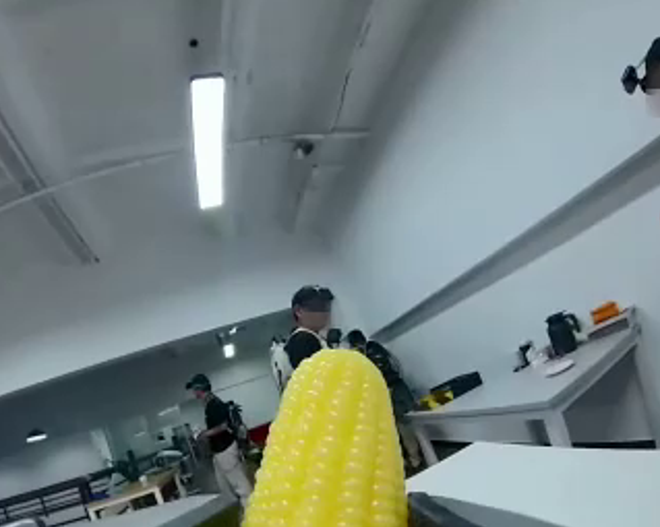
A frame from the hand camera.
Camera-to-surface at x=489, y=401 range? Answer in metres. -> 1.18
How far away from the viewer does the surface at x=150, y=211 sit? Answer in metres. -> 3.17
distance from camera to the surface at x=530, y=435? Answer in metres. -> 1.87
Give an estimate of the distance between the surface at x=313, y=174 and the surface at x=489, y=401. Answer in metres. -> 2.63
distance from camera to the surface at x=313, y=174? Answer in metres. -> 3.19
The surface at x=323, y=102: less than 4.9 m from camera? (Y/N) -> Y
Compute the norm of the vector from the surface at x=586, y=459 to the surface at x=530, y=435. Answer in metres. -> 2.00
Is it the surface at x=586, y=459 or the surface at x=305, y=151 that's closer to the camera? -> surface at x=586, y=459
